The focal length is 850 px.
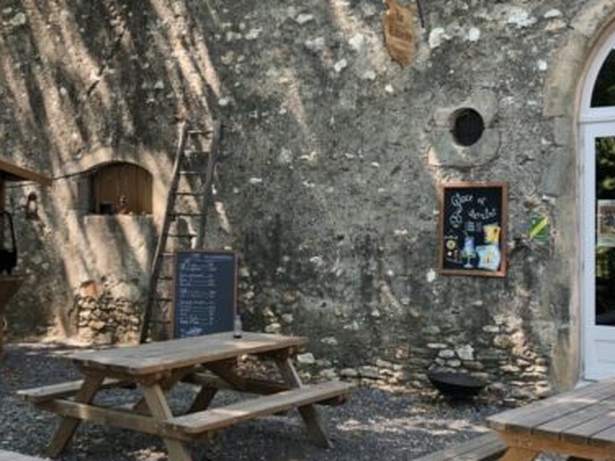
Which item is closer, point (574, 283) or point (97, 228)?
point (574, 283)

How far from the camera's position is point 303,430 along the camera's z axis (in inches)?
224

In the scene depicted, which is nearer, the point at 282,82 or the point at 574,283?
the point at 574,283

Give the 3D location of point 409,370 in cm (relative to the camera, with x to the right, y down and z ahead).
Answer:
(85, 117, 705)

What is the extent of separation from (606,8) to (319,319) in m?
3.44

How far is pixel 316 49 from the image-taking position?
7612mm

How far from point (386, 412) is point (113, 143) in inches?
174

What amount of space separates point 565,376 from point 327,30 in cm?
357

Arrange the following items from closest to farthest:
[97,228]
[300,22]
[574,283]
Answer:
1. [574,283]
2. [300,22]
3. [97,228]

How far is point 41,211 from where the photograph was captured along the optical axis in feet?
31.3

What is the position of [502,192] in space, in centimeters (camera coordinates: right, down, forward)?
(154, -30, 667)

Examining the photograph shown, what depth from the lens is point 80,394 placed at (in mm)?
4773

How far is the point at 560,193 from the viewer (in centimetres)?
646

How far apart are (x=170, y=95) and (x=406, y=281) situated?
10.5 ft

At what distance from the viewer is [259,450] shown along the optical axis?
17.1ft

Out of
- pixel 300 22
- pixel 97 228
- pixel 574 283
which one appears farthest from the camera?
pixel 97 228

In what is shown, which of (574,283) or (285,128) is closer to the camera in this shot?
(574,283)

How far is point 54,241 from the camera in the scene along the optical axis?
9.42m

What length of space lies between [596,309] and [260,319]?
2.97 m

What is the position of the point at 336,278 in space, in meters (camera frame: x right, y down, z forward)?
(0.25, 0.43, 7.44)

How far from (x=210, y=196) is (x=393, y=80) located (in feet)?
6.98

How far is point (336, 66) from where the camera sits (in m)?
7.50

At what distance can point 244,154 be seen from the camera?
26.4ft
